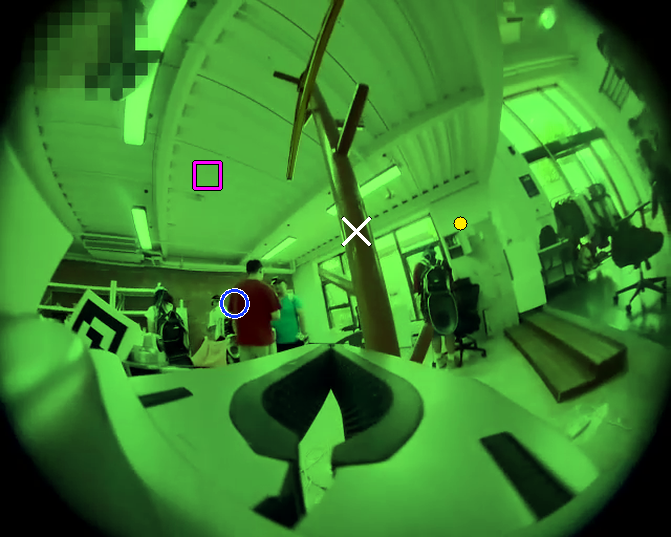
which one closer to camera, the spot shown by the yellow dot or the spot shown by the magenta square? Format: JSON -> {"result": "spot shown by the magenta square"}
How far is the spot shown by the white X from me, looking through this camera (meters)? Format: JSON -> {"result_m": 0.16}
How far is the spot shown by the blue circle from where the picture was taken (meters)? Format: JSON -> {"result_m": 1.51}
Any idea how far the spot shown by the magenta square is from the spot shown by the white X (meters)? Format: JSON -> {"result_m": 2.49}
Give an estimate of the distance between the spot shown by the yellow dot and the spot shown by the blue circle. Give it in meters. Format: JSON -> {"result_m": 3.59}
